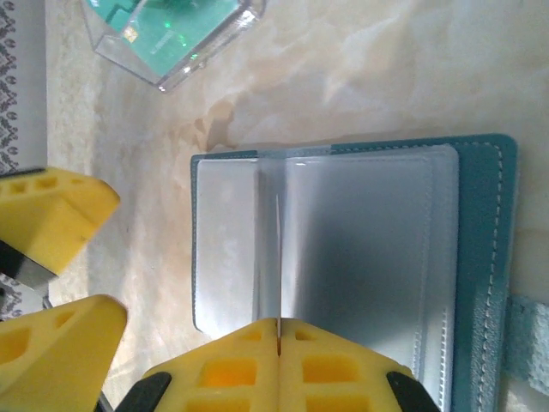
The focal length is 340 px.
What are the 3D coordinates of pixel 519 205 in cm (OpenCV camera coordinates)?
(6.4, -0.1, 8.7)

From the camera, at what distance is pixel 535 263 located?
85 millimetres

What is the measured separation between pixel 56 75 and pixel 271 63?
487 millimetres

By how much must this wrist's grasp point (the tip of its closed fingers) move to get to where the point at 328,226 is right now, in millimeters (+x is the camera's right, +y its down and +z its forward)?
(19, -29, 30)

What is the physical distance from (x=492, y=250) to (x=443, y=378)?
0.128ft

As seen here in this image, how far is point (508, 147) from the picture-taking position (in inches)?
3.28

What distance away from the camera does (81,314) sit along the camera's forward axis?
103mm

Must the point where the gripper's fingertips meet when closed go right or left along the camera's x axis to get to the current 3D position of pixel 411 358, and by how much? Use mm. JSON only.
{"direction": "right", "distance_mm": 40}

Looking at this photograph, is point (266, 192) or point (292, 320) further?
point (266, 192)

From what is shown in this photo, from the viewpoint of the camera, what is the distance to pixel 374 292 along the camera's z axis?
110 millimetres

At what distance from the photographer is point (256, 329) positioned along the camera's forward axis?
0.273ft

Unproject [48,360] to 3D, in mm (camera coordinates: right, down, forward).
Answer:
(-63, 42, 93)

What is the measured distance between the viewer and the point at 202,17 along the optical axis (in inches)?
6.61

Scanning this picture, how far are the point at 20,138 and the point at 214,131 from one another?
57.6 centimetres

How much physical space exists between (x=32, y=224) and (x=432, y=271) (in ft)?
0.575

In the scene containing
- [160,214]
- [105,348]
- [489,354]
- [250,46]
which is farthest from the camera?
[160,214]

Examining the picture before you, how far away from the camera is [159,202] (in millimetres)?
246

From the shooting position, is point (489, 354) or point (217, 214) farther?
point (217, 214)

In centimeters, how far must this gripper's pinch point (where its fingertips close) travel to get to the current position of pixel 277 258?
5.2

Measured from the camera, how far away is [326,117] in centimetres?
13.2

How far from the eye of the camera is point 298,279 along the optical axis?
0.441ft

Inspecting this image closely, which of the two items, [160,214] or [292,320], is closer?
[292,320]

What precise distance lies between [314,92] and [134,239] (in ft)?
0.703

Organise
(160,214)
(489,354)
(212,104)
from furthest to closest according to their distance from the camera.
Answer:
(160,214) → (212,104) → (489,354)

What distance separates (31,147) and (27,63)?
14.3 cm

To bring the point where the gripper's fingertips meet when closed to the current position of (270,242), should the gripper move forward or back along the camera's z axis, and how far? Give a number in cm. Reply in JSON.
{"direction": "forward", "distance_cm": 5.2}

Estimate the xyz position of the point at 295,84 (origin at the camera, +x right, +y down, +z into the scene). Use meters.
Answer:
(0.009, -0.053, 0.143)
